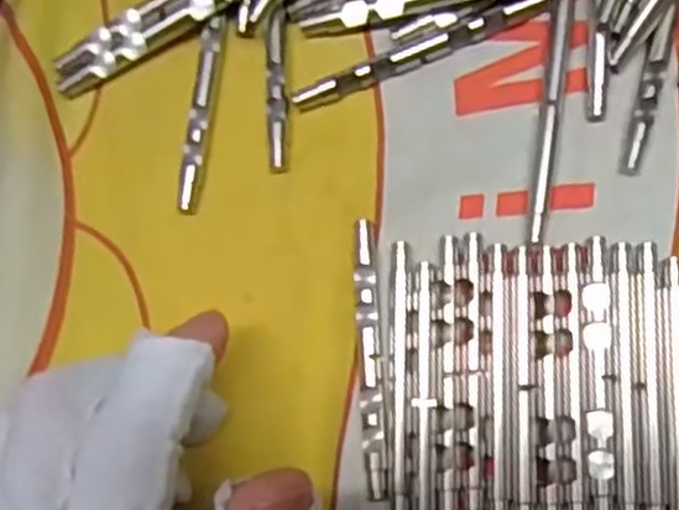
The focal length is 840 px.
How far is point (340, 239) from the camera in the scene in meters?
0.213

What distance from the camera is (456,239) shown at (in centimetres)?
20.8

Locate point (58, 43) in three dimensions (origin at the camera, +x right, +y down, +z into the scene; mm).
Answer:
(-75, -55, 235)

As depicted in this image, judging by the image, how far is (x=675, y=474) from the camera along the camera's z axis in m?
0.187

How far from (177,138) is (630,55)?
0.117m

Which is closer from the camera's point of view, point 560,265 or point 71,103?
point 560,265

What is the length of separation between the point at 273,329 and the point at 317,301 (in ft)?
0.043

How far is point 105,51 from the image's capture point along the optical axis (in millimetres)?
230

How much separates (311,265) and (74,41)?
90 millimetres

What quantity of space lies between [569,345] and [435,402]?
0.035 meters

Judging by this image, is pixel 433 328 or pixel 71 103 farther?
pixel 71 103

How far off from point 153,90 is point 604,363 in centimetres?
13.6

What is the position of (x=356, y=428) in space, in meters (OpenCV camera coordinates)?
(0.004, 0.043, 0.203)

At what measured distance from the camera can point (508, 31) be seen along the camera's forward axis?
0.218 meters

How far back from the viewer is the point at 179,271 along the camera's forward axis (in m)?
0.219

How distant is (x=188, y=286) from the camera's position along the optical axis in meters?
0.217

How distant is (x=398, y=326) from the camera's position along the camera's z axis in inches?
8.09

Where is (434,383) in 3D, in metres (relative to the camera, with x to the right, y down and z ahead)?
(0.023, 0.031, 0.201)

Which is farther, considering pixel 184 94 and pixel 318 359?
pixel 184 94

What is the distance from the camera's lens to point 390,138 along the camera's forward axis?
21.8 centimetres

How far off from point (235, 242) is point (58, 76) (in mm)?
67
